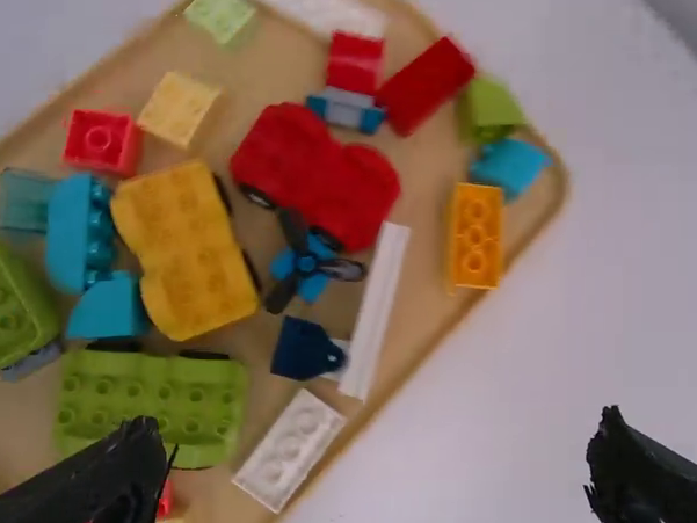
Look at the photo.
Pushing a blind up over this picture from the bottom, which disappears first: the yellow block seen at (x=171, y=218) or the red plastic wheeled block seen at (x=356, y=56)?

The yellow block.

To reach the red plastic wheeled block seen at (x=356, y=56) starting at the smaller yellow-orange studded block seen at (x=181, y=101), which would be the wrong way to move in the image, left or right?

Left.

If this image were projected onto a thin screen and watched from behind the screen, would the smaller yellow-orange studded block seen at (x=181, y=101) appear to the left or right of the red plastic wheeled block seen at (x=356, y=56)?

Right.

